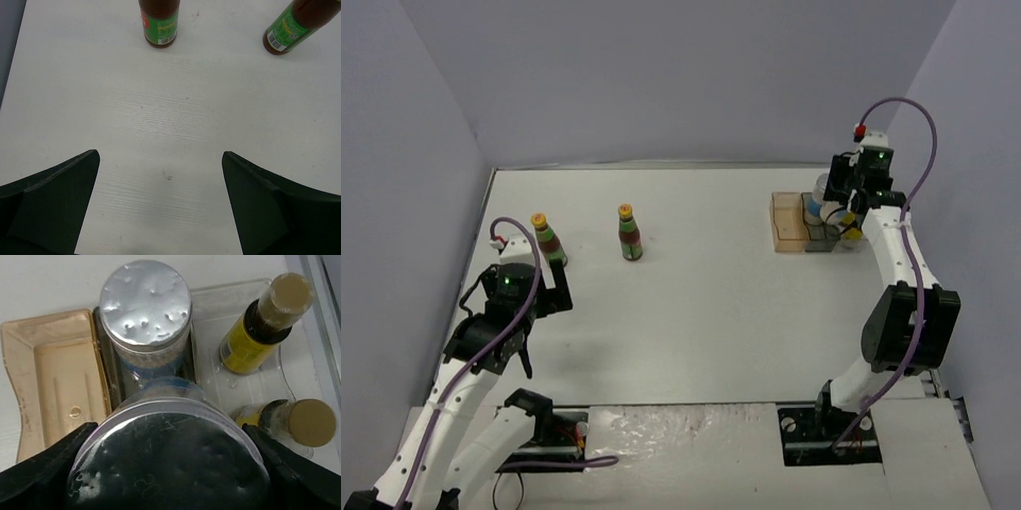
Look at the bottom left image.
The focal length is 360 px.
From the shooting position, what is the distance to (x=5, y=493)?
0.252 feet

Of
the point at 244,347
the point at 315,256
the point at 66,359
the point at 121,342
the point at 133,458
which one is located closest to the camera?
the point at 133,458

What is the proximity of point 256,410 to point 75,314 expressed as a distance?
0.170 m

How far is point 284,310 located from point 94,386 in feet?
0.686

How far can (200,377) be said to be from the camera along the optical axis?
36.1 centimetres

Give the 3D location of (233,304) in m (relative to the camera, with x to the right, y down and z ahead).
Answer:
(0.065, -0.081, 0.372)

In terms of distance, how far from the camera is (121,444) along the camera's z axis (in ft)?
0.305

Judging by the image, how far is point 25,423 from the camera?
0.320m

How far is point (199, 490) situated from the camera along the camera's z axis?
0.092 m

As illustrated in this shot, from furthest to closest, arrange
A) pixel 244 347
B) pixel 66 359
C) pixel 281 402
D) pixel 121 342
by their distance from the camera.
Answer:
pixel 66 359 → pixel 244 347 → pixel 281 402 → pixel 121 342

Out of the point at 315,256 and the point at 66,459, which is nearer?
the point at 66,459

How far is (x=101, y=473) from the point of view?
91mm

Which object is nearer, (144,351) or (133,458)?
(133,458)

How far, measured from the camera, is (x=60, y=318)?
306 millimetres

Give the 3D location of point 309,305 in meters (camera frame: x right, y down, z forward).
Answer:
(0.085, -0.047, 0.217)

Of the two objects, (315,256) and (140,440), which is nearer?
(140,440)

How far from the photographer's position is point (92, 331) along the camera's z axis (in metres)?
0.302

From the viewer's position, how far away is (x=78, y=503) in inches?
3.57

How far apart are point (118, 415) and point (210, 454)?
0.028 metres

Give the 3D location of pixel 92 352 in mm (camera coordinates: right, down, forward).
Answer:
(-80, -31, 364)

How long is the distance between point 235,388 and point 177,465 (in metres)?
0.276

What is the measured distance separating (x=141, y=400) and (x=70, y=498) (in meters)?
0.034

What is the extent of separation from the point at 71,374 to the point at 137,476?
0.937 feet
